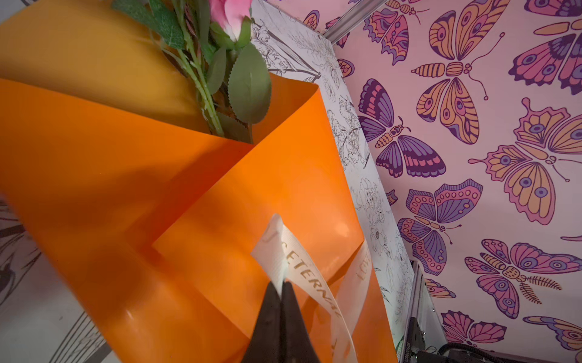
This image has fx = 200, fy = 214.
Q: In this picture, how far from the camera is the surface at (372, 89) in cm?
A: The depth is 63.0 cm.
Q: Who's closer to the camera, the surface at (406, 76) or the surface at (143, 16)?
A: The surface at (143, 16), I think.
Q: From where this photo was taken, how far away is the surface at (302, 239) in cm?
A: Depth: 18.5 cm.
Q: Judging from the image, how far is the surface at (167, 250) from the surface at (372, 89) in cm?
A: Around 68.4 cm, point to point.
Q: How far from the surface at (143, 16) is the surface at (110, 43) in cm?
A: Around 6.1 cm, point to point.
